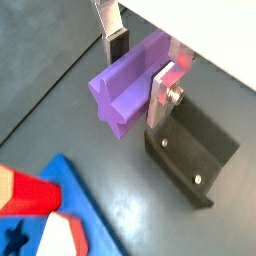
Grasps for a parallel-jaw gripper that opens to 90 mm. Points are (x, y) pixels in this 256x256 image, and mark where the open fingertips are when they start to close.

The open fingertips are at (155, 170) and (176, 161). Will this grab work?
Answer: Yes

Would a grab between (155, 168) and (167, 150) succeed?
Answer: Yes

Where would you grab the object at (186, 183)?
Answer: [[165, 181], [177, 165]]

